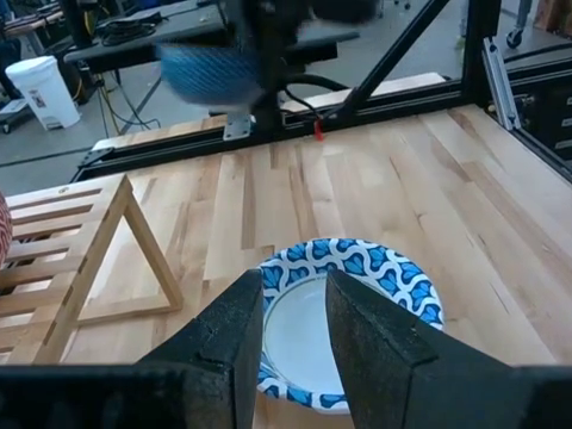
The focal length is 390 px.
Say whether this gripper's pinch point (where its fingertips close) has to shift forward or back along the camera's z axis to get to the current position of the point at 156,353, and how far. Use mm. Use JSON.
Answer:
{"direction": "back", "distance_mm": 49}

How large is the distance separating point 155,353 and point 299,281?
0.349 m

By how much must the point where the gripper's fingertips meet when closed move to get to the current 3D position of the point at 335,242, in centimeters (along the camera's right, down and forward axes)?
(4.8, 0.9, 29.6)

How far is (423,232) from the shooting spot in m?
0.457

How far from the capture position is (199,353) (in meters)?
0.060

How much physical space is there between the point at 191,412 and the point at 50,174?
316.1 centimetres

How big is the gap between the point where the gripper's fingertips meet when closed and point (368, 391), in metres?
0.039

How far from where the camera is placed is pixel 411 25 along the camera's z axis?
2.065 feet

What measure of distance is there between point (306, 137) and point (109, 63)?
2.249 feet

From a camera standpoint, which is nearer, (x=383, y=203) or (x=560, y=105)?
(x=383, y=203)

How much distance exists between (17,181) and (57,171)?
0.995 feet

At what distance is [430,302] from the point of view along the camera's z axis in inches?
12.89

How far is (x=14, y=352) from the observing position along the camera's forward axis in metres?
0.193

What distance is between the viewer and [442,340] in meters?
0.068

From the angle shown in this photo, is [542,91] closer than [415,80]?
Yes

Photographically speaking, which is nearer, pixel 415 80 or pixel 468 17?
pixel 468 17

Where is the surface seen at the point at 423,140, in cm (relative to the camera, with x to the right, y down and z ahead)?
(21.6, -11.7, 62.6)

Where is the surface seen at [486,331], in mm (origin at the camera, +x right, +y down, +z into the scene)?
(174, 102, 345)

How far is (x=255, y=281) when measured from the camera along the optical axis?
3.76 inches

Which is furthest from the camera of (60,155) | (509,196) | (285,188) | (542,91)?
(60,155)

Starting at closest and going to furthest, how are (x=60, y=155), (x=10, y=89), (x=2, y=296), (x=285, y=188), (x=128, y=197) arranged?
(x=2, y=296), (x=128, y=197), (x=285, y=188), (x=60, y=155), (x=10, y=89)

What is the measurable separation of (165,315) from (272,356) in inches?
5.56

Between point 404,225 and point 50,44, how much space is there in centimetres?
498.6

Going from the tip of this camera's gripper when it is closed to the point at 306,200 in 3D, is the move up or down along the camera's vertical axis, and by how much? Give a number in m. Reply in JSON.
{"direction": "up", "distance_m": 0.039}

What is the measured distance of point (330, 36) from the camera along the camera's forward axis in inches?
39.36

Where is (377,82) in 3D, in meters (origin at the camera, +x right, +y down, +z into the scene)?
(0.157, -0.228, 0.682)

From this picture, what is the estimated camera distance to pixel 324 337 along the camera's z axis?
0.361 metres
